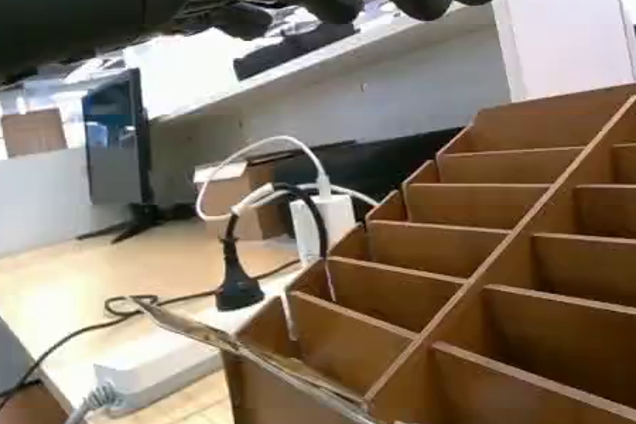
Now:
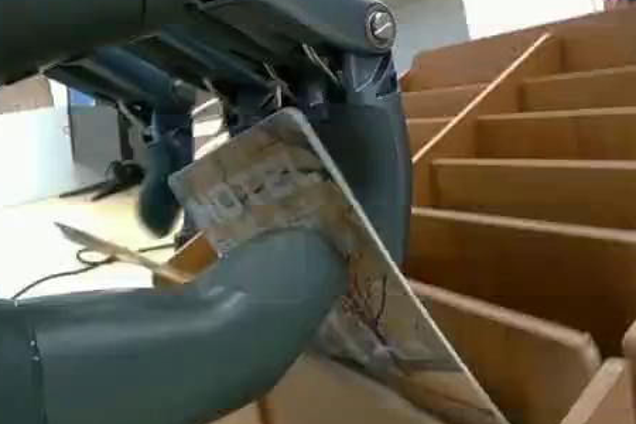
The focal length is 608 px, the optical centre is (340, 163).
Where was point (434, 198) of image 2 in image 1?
[537, 275]
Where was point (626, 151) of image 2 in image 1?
out of view
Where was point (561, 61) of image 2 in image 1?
out of view
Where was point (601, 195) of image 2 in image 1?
out of view
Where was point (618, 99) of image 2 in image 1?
out of view
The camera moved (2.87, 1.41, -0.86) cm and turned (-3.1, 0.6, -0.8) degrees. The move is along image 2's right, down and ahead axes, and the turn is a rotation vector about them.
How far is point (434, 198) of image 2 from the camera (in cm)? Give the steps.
In image 1: (537, 275)
Lens distortion: small
With the camera's turn undone = (537, 275) rotated by (3.1, -0.6, 0.8) degrees = (527, 244)
Shift in x = 527 - 434 = 93 px
Pixels from centre = 527 - 340 = 187 px
Depth = (focal length * move right - pixels from centre * move ahead) / shift = (608 * 2.87 - 187 * (-0.86)) / 93 = (1744.96 - (-160.82)) / 93 = 1905.78 / 93 = 20.5 cm
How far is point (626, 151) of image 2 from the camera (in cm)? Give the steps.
In image 1: out of view, so can't triangulate
Estimated depth ≈ 16.5 cm
